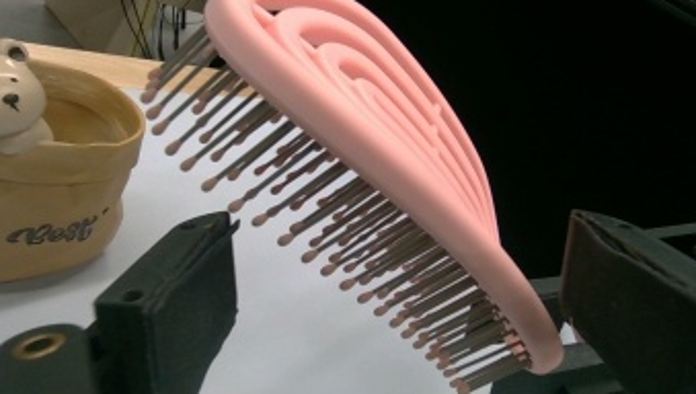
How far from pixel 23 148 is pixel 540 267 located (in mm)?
1118

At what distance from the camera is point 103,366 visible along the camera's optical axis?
0.222 ft

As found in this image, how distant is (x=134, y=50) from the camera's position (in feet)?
4.924

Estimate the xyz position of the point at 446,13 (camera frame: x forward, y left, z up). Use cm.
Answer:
(117.9, -25.8, 48.2)

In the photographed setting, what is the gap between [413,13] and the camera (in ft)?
4.112

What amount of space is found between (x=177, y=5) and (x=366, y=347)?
1.545m

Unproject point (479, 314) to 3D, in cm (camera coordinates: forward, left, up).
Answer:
(9.0, -2.7, -2.4)

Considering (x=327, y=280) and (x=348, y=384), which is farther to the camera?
(x=327, y=280)

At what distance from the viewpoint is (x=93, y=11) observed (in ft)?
5.053

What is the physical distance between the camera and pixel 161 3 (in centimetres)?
146.5

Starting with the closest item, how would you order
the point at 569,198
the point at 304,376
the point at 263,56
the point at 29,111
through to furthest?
the point at 263,56 < the point at 29,111 < the point at 304,376 < the point at 569,198

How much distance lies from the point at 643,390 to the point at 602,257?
0.91 inches

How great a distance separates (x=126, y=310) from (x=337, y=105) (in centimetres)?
4.4

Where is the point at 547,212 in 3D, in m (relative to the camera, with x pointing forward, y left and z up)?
(1.062, -0.478, -0.037)

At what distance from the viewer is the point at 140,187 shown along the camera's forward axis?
292mm

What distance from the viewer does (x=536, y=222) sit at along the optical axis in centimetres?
108.0

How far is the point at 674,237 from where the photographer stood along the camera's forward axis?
17.7cm

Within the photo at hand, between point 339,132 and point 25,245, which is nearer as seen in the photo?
point 339,132

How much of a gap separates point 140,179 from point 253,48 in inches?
10.43

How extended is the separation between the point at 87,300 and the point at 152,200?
0.091m

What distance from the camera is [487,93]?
1127mm

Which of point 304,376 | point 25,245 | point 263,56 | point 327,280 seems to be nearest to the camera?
point 263,56

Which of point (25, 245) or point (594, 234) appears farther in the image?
point (25, 245)
